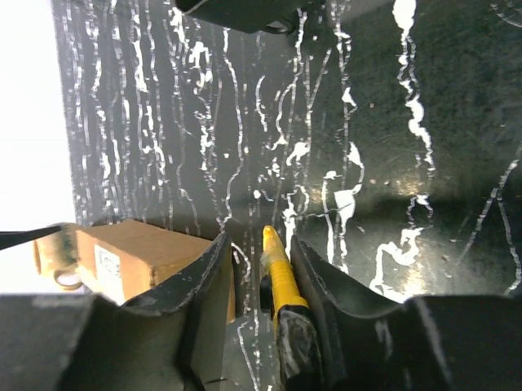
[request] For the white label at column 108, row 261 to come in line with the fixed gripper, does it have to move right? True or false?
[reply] True
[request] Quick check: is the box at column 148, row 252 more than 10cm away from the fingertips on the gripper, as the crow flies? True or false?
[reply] True
